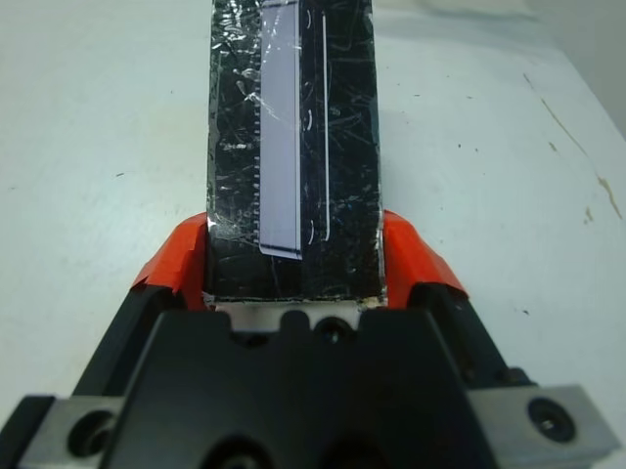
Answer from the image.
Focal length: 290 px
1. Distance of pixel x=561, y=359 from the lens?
around 11.5 centimeters
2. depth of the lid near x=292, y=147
around 10.6 centimeters
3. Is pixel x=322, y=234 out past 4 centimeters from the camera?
yes
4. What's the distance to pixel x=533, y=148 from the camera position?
around 17.5 centimeters
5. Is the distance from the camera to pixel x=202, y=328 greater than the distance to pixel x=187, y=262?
no
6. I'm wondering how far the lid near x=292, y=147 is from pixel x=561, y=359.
around 13.5 centimeters
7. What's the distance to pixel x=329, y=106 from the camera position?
around 10.8 centimeters
